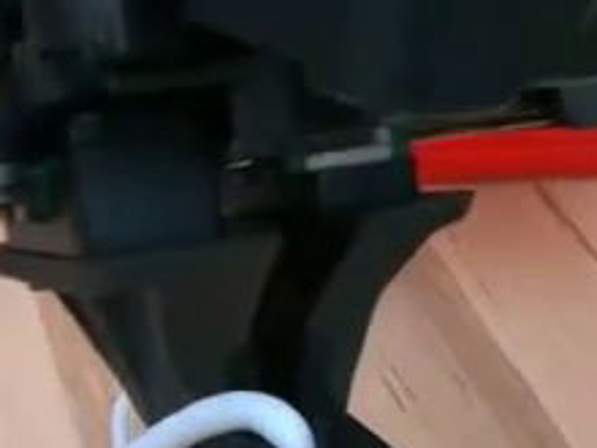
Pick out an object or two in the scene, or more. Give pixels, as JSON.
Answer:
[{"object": "bend", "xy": [275, 419]}]

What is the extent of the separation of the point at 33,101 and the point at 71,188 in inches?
0.59

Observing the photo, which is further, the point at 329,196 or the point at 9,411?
the point at 9,411

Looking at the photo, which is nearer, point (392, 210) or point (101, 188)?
point (101, 188)

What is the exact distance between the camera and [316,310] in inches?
5.89

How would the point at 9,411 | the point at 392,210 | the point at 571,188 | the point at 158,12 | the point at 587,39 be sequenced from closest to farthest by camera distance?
the point at 587,39 → the point at 158,12 → the point at 392,210 → the point at 9,411 → the point at 571,188

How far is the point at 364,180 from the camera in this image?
152 mm

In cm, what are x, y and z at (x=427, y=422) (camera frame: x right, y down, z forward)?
(3.8, 5.9, 26.2)

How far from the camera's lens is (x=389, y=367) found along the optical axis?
27.6cm

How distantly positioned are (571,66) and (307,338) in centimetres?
7.3

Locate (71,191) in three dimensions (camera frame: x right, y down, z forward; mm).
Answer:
(-32, -4, 123)

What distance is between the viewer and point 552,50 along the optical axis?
90 millimetres

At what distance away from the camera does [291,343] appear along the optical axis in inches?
6.04

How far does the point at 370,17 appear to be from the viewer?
0.086 m

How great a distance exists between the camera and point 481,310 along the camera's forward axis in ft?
0.951

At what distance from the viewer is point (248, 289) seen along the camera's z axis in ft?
0.454

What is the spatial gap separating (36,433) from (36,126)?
161 mm
